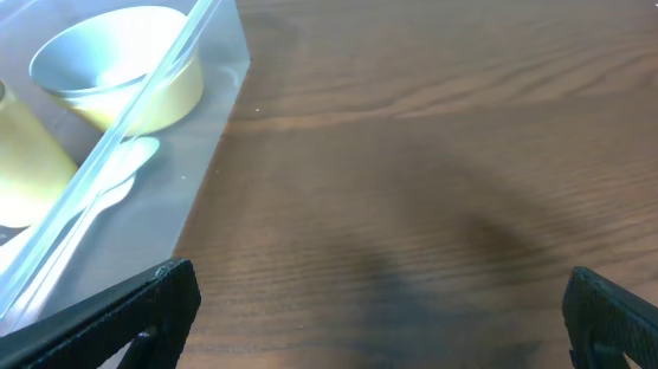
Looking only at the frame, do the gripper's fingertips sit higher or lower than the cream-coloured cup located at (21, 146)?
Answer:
The gripper's fingertips are lower in the frame.
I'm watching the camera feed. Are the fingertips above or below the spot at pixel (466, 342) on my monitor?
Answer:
In the photo, the fingertips are above the spot at pixel (466, 342).
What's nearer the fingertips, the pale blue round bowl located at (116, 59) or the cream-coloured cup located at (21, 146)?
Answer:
I'd say the cream-coloured cup.
